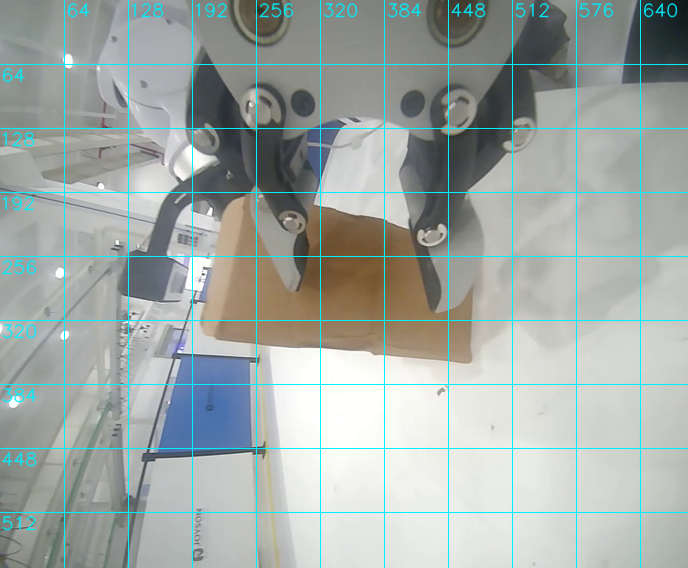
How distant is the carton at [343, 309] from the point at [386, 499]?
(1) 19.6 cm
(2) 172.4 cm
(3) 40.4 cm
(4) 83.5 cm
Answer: 1
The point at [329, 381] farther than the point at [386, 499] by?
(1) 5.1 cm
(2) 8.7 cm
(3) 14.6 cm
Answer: 3
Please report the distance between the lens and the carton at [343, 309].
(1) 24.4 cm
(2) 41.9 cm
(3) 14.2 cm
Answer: 3
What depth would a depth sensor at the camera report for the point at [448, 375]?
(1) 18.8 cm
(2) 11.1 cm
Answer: 1
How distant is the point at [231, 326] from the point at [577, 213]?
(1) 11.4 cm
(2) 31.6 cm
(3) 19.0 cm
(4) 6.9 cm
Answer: 3
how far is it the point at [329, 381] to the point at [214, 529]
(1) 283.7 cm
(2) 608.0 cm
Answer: 1
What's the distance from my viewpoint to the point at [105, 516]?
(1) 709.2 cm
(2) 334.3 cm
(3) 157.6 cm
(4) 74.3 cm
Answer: 2
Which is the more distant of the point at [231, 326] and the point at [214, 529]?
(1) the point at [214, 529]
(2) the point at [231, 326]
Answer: 1
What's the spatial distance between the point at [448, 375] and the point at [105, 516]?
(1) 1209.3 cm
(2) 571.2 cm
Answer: 2
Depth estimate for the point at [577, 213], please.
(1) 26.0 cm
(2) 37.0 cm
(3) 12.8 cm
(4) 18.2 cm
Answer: 3
